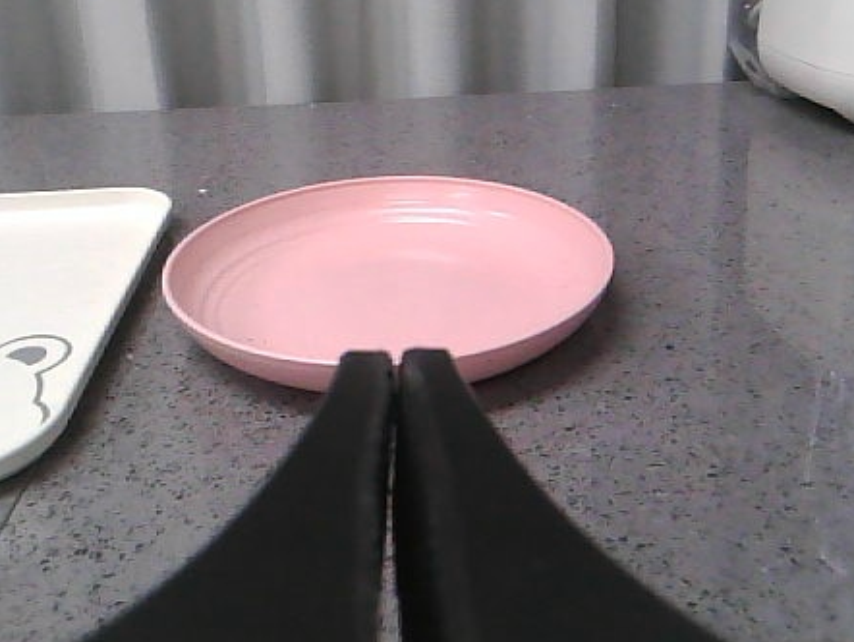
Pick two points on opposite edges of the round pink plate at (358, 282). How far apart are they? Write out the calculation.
Real size ≈ 18.5 cm
Edge pixels: (165, 295), (610, 267)
Size in the image = sqrt((610 - 165)^2 + (295 - 267)^2) = 446 px
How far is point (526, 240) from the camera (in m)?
0.461
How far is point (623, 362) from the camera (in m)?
0.379
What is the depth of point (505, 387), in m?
0.365
